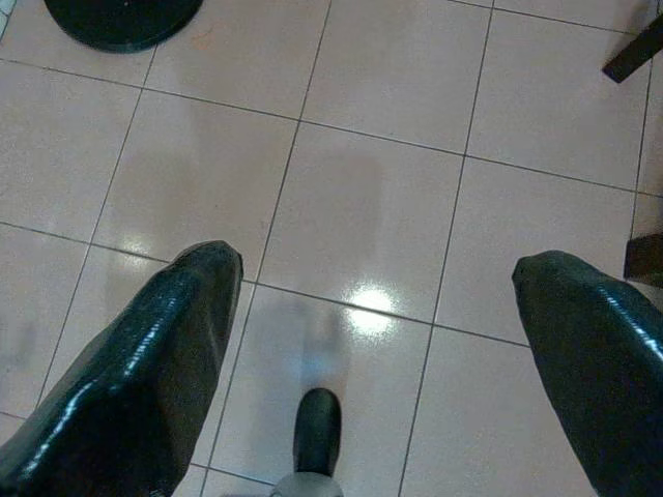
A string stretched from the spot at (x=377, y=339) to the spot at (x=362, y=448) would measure 16.0 cm.
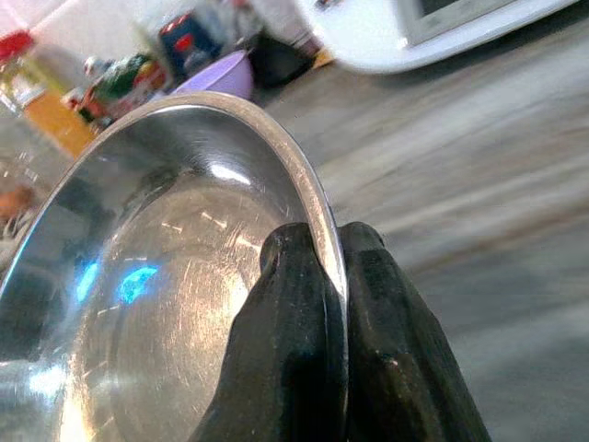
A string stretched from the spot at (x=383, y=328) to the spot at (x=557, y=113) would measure 18.0 cm.
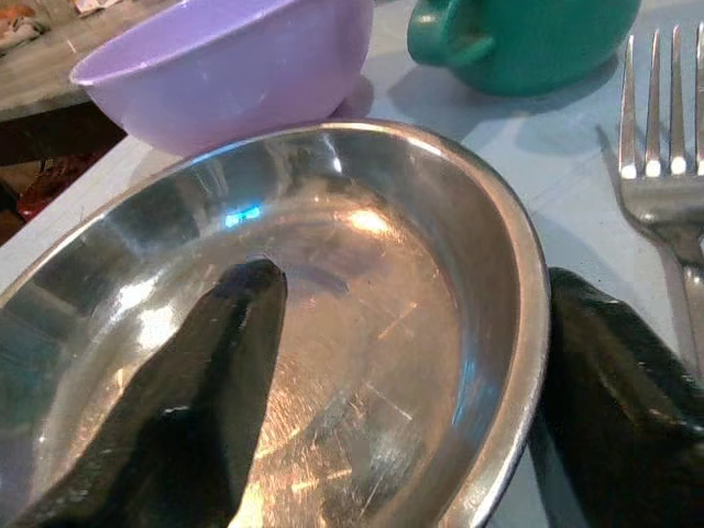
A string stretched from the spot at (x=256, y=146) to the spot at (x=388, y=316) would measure 8.4 cm.
